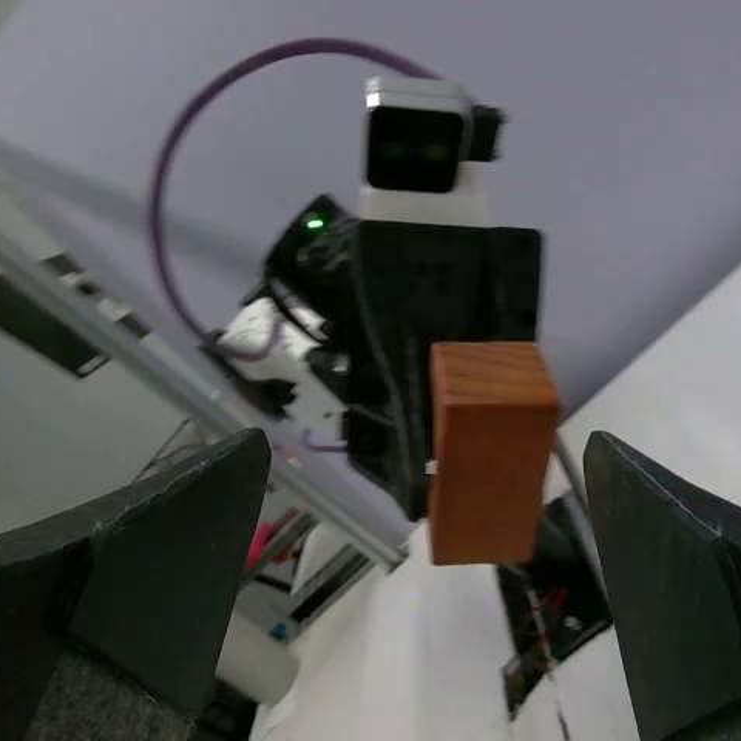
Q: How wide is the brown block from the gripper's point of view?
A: 3.0 centimeters.
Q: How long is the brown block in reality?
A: 6.6 centimeters.
